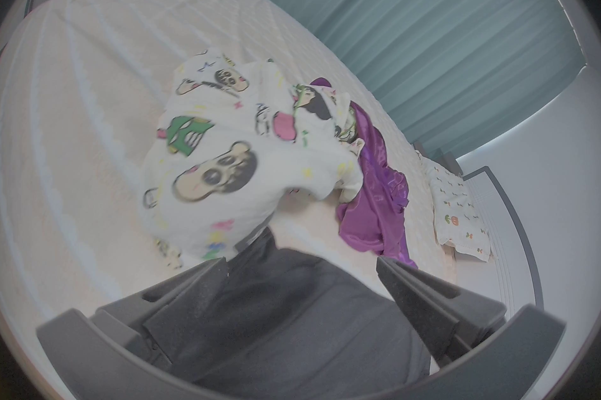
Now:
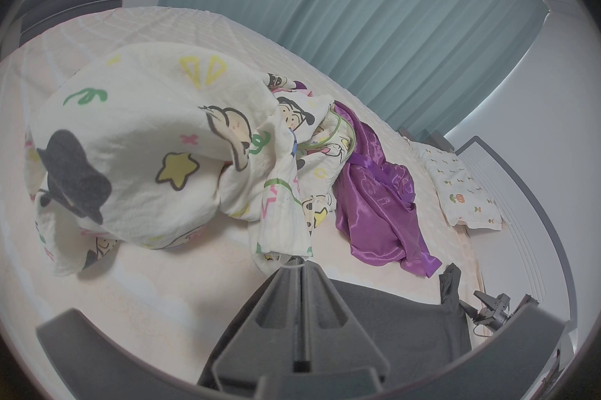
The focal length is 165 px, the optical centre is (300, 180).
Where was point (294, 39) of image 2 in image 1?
[331, 33]
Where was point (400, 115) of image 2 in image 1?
[417, 129]
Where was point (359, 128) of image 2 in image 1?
[371, 132]
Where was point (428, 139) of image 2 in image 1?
[440, 158]
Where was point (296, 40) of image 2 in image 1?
[332, 35]
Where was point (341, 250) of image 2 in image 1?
[332, 228]
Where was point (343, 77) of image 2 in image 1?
[370, 80]
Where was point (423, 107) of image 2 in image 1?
[441, 126]
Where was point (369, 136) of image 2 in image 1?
[378, 141]
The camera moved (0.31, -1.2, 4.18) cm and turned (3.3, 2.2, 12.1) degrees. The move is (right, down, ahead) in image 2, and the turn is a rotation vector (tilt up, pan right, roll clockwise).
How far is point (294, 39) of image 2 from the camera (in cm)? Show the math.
In image 1: (331, 33)
Lens distortion: too large to triangulate
Depth ≈ 108.2 cm
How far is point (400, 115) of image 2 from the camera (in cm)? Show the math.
In image 1: (417, 129)
Lens distortion: too large to triangulate
Depth ≈ 128.5 cm
